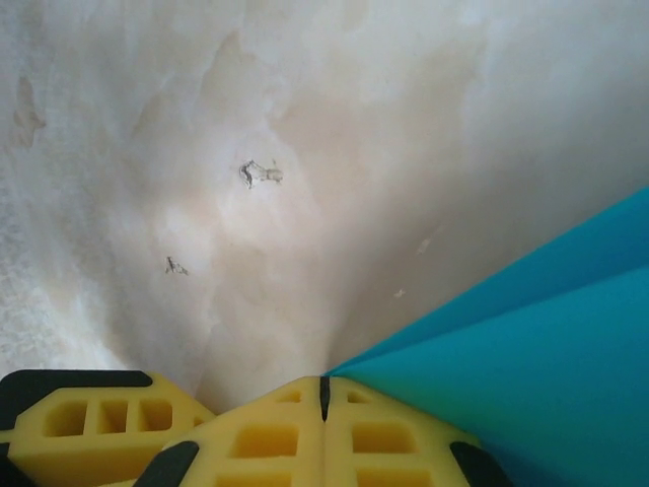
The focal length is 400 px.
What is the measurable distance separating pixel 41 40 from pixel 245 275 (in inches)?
5.38

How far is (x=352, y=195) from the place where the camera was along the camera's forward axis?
0.255 feet

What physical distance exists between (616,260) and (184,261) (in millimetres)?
110

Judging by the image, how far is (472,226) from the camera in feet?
0.210

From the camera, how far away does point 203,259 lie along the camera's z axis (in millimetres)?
117

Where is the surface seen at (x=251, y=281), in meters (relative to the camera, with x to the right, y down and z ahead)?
(-0.019, 0.009, 0.105)

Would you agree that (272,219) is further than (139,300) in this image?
No

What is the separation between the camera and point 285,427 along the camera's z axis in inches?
2.78

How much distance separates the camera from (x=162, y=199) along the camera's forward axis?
0.124 metres

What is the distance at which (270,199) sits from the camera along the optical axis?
0.093 metres

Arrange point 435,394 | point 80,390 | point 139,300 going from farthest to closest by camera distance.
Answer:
point 139,300 → point 80,390 → point 435,394

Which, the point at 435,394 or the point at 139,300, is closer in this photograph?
the point at 435,394

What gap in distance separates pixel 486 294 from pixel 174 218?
9.4cm

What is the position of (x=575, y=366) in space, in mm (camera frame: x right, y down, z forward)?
(36, 17, 57)

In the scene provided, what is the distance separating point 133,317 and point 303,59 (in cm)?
13.0

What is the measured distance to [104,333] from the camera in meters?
0.189

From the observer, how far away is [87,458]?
0.347 ft

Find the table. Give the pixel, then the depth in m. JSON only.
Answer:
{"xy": [305, 152], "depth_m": 0.083}

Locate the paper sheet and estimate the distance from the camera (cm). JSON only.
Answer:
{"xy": [527, 336], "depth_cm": 6.1}
